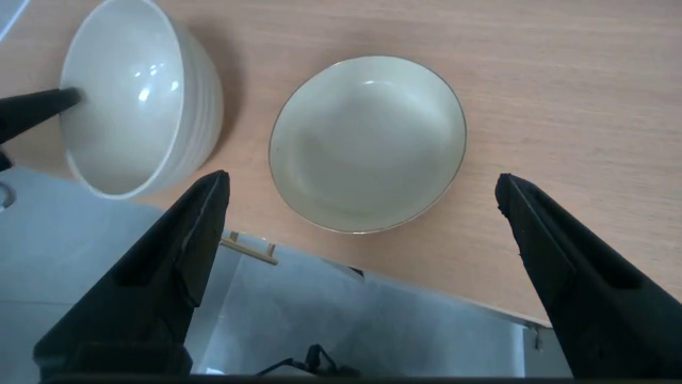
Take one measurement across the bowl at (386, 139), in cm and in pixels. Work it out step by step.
Actual size: about 13.6 cm
Edge pixels: (271, 168), (463, 120)
Size in the image = sqrt((463 - 271)^2 + (168 - 120)^2) = 198 px
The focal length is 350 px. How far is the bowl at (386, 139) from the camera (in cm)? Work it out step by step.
Depth = focal length * actual size / size in the image = 350 * 13.6 / 198 = 24.0 cm
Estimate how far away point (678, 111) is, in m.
0.203
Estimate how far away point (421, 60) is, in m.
0.260
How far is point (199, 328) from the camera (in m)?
1.006
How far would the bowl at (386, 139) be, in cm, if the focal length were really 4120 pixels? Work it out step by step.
Depth = focal length * actual size / size in the image = 4120 * 13.6 / 198 = 283.0 cm
